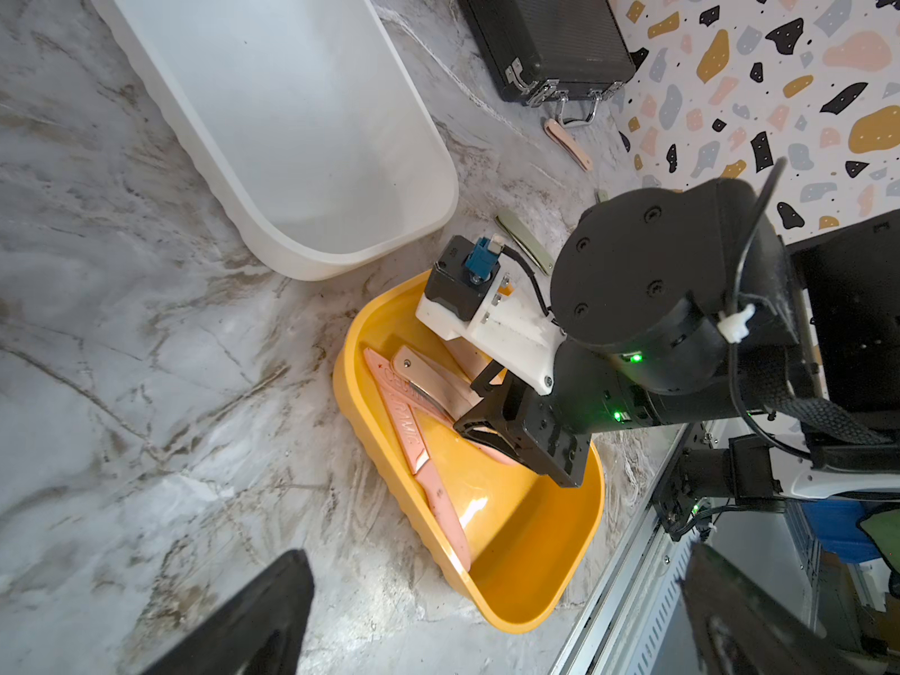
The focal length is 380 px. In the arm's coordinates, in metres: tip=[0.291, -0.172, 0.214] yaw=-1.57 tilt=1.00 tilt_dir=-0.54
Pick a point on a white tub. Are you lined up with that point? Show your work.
White tub: pixel (280, 88)
Going straight down, the gripper lands at: (300, 522)
Offset right in the image ≈ -0.064 m
Offset up in the image ≈ 0.290 m
Image right, in the arm's axes = (cos(yaw), sin(yaw)) = (cos(-1.57), sin(-1.57)) = (0.001, -1.000)
Image up, in the arm's axes = (-sin(yaw), cos(yaw)) = (1.000, 0.001)
Move = offset right × image right + offset up × image up = -0.064 × (0.001, -1.000) + 0.290 × (1.000, 0.001) = (0.290, 0.064) m
Target = tip + move = (0.291, -0.172) + (0.290, 0.064) = (0.581, -0.108) m
Length of the move = √(0.290² + 0.064²) = 0.297 m
Lined up (within 0.02 m)? 0.297 ≥ 0.02, so no
